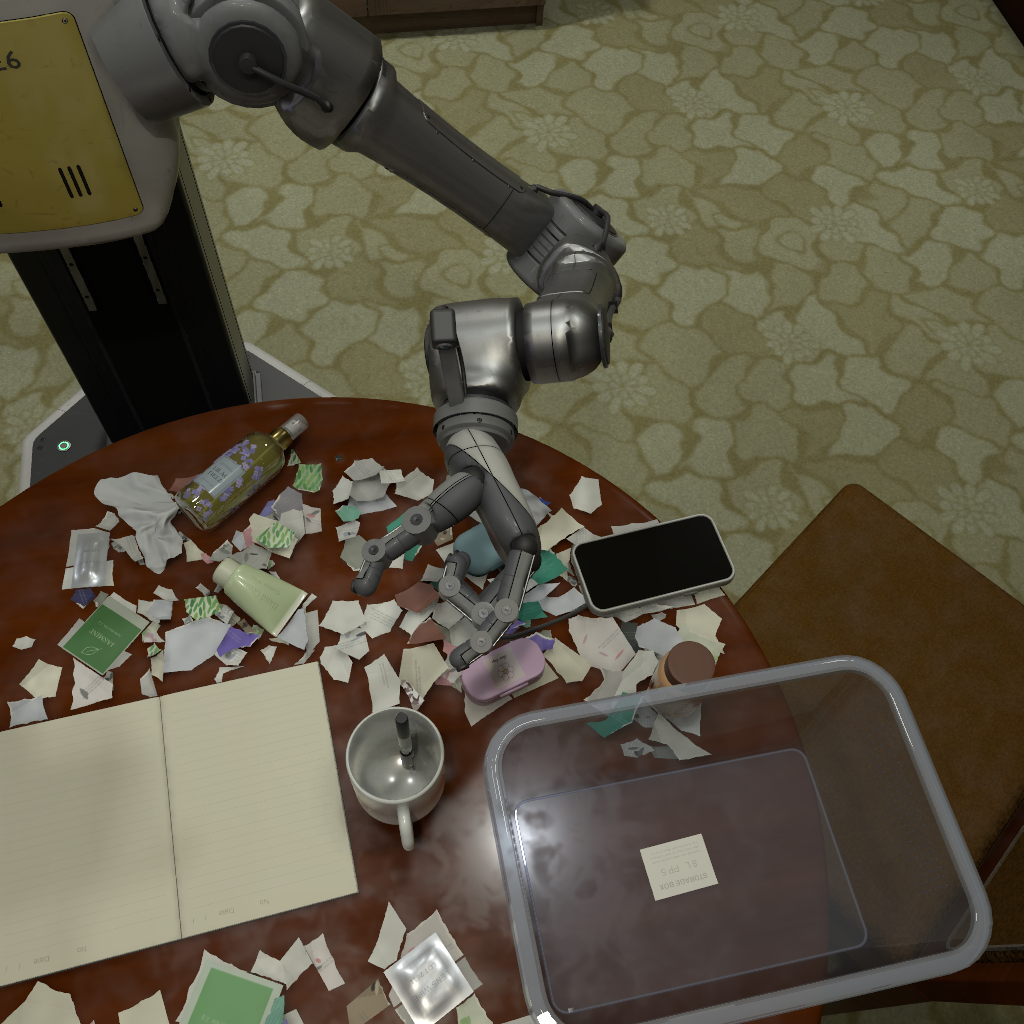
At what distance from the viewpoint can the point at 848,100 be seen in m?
2.52

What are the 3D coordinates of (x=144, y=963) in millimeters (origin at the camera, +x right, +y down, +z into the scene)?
(-291, 357, 773)

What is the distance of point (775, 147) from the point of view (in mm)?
2413

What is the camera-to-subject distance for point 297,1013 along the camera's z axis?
0.76 m

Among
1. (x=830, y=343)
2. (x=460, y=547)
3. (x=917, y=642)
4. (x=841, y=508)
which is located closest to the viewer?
(x=460, y=547)

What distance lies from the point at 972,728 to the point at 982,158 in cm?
178.7

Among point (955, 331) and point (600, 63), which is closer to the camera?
point (955, 331)

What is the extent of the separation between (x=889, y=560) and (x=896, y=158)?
151.6cm

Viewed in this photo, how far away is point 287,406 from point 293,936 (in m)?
0.53

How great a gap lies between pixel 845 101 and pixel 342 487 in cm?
210.7

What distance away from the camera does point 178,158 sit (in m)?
0.94

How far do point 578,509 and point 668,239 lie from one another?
4.668 feet

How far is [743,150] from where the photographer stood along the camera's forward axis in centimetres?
240.2

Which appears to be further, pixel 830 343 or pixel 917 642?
pixel 830 343

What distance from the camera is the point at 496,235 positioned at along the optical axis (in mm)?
1010

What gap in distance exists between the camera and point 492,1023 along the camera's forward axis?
76.3cm

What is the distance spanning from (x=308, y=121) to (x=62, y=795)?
0.63 m

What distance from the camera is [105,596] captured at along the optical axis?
0.92m

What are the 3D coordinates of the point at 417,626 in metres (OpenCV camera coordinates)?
(-0.089, 0.108, 0.920)

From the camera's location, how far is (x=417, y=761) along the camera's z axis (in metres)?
0.85

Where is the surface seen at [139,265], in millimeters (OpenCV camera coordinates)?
(-479, -317, 1257)

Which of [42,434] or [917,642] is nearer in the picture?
[917,642]

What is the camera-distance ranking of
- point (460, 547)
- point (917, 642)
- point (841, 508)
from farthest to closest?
1. point (841, 508)
2. point (917, 642)
3. point (460, 547)
